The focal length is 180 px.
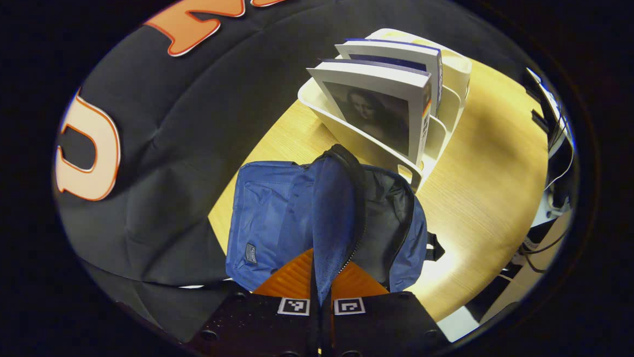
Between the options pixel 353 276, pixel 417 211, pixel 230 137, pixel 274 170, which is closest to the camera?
pixel 353 276

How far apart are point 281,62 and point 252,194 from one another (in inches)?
15.75

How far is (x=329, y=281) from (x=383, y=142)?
265mm

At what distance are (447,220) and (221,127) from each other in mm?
573

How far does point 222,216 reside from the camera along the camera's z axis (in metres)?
0.540

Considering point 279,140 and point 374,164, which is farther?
point 279,140

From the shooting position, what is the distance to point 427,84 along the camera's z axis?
4.56 inches

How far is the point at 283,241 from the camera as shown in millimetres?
289

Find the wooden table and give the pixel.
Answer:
(489, 182)

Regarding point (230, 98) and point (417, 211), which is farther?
point (230, 98)

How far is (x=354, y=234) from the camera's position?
110 millimetres

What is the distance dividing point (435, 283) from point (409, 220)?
17.4cm

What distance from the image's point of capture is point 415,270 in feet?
0.699

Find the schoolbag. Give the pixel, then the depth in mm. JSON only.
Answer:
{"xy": [272, 220], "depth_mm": 314}

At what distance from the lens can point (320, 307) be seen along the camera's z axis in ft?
0.214

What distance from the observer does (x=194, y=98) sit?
0.903ft

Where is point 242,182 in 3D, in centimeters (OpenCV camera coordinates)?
(-16.6, 0.9, 36.2)

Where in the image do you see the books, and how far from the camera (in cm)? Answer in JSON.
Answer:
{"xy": [386, 105], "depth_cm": 18.0}

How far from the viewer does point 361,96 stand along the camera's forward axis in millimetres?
195

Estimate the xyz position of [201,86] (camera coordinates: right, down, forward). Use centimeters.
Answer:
(-24.9, -22.9, 26.7)
